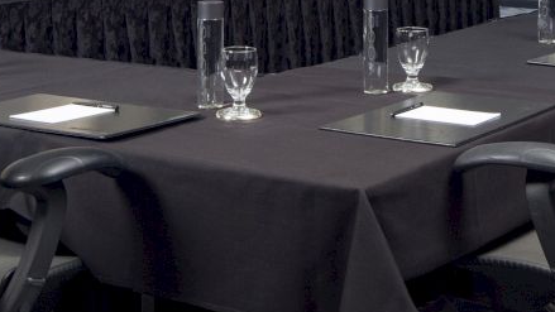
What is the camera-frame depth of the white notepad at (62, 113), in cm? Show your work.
Edges: (9, 117), (115, 107)
True span parallel to the image plane ≈ 21.2 cm
Span in the image = √((115 − 9)² + (117 − 107)²) = 106 px
Focal length ≈ 1320 px
Distance from the camera = focal length × true span / span in the image = 1320 × 21.2 / 106 = 264.0 cm
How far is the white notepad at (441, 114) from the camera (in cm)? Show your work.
Edges: (400, 112), (493, 120)
True span parallel to the image plane ≈ 18.4 cm
Span in the image = √((493 − 400)² + (120 − 112)²) = 93 px
Distance from the camera = focal length × true span / span in the image = 1320 × 18.4 / 93 = 261.2 cm
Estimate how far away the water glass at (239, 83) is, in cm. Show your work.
Edges: (242, 45), (240, 121)
True span parallel to the image plane ≈ 14.9 cm
Span in the image = √((242 − 240)² + (121 − 45)²) = 76 px
Distance from the camera = focal length × true span / span in the image = 1320 × 14.9 / 76 = 258.8 cm
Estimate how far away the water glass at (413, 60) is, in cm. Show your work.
Edges: (414, 26), (413, 94)
True span parallel to the image plane ≈ 15.2 cm
Span in the image = √((414 − 413)² + (94 − 26)²) = 68 px
Distance from the camera = focal length × true span / span in the image = 1320 × 15.2 / 68 = 295.1 cm
